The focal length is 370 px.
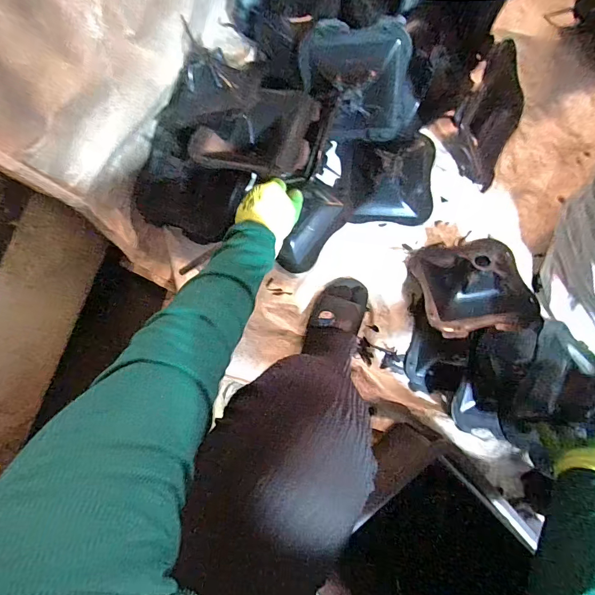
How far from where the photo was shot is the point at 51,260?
22.64 inches

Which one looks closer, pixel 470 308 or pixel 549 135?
pixel 470 308

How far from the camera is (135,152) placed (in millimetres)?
663

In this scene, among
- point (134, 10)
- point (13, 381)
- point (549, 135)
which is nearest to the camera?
point (134, 10)

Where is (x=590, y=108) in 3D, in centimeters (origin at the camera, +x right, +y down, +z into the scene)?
(56.6, -36.4, 71.7)

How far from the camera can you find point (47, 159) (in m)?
0.48

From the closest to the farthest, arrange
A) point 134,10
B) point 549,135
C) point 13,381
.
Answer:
point 134,10 < point 13,381 < point 549,135

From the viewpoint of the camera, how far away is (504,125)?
2.342 ft

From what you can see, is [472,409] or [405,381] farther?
[405,381]

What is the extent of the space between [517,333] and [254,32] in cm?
76.5

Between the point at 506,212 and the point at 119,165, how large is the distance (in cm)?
71.0

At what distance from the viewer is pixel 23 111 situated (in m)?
0.45

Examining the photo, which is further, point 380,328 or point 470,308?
point 380,328

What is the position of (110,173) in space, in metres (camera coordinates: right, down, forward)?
(-0.310, -0.206, 0.619)

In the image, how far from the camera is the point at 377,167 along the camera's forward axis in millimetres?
712

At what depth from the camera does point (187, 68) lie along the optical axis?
0.63 metres

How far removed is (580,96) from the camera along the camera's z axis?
0.72m

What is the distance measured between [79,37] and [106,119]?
0.10m

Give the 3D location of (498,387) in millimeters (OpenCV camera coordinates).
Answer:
(316, 142, 585)

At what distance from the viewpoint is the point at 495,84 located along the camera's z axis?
0.66m

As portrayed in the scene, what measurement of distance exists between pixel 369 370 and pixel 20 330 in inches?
22.94

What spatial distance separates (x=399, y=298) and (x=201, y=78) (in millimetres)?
518
